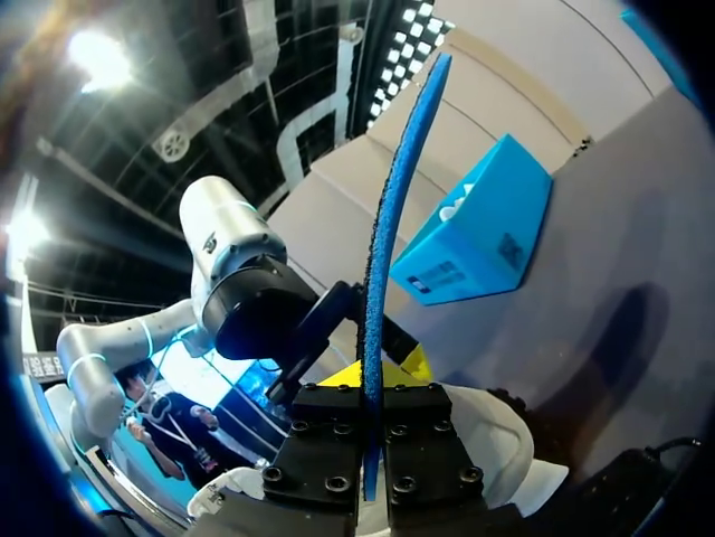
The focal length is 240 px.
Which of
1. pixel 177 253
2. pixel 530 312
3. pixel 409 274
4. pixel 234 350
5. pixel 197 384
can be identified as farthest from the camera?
pixel 177 253

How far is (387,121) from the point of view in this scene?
2015mm

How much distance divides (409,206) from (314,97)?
3970 millimetres

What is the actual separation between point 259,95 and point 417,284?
464.6 cm

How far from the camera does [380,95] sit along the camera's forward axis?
3.90 m

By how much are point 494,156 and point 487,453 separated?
412 millimetres

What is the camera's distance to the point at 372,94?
156.42 inches

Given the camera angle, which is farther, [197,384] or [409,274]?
[197,384]

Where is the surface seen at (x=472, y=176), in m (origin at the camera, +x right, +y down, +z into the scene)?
(0.248, -0.250, 0.522)

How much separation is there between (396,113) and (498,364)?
244.8 centimetres

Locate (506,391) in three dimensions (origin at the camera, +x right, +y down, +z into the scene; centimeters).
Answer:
(13.0, 11.3, 18.4)

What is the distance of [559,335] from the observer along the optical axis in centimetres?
17.0

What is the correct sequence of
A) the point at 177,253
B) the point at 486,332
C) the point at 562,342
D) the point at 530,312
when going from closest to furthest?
1. the point at 562,342
2. the point at 530,312
3. the point at 486,332
4. the point at 177,253

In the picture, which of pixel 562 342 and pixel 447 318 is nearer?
pixel 562 342

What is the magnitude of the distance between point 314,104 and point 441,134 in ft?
11.75

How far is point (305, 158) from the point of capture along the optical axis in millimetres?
5042

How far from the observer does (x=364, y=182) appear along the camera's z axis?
1881mm

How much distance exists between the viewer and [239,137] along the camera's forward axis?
11.240 feet

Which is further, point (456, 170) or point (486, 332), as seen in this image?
point (456, 170)

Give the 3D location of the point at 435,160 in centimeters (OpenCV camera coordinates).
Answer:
(59.9, -111.8, 205.3)

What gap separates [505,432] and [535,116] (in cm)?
271.5

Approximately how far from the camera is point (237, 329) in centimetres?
12.7

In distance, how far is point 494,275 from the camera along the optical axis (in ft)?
1.01
